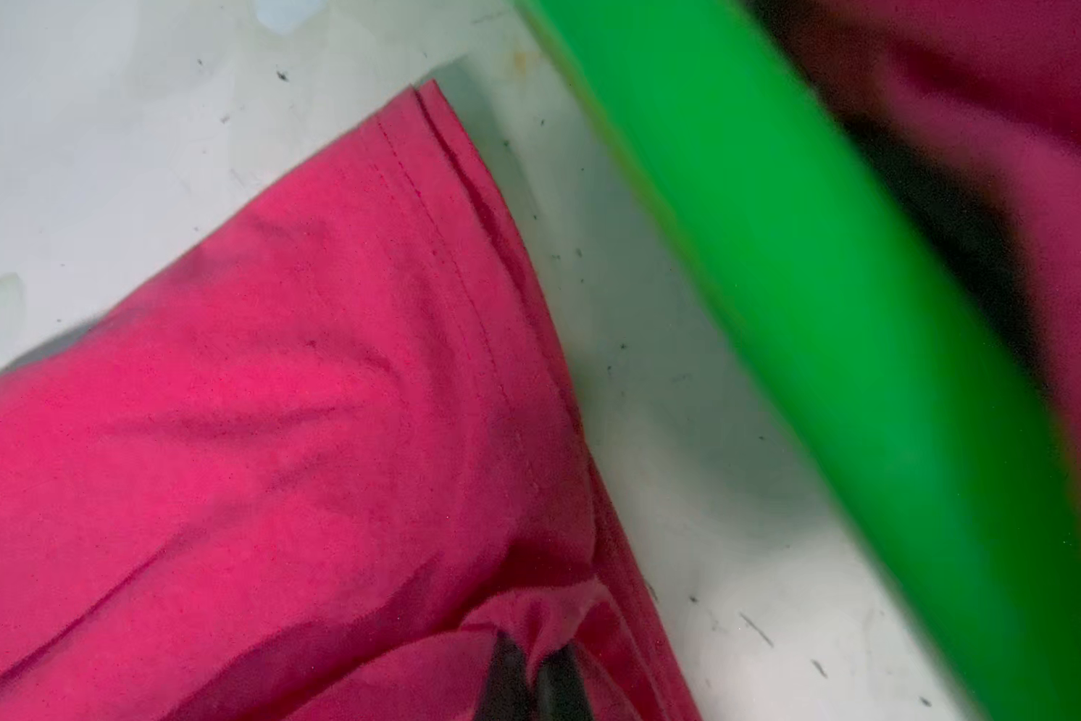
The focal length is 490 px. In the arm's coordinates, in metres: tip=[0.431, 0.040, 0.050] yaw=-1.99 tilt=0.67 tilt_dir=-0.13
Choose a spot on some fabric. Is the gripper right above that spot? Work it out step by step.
Fabric: at (193, 560)
Where the gripper would land: (544, 601)
Gap right in the image ≈ -0.102 m
Gap up in the image ≈ 0.007 m
Image right, in the arm's axes = (cos(yaw), sin(yaw)) = (cos(-1.99), sin(-1.99)) = (-0.407, -0.913)
Image up, in the arm's axes = (-sin(yaw), cos(yaw)) = (0.913, -0.407)
Move = gap right × image right + gap up × image up = -0.102 × (-0.407, -0.913) + 0.007 × (0.913, -0.407) = (0.048, 0.090) m
Goal = tip + move = (0.431, 0.040) + (0.048, 0.090) = (0.479, 0.130) m
Distance to move = √(0.048² + 0.090²) = 0.102 m
Lined up (within 0.02 m)? 0.102 ≥ 0.02, so no
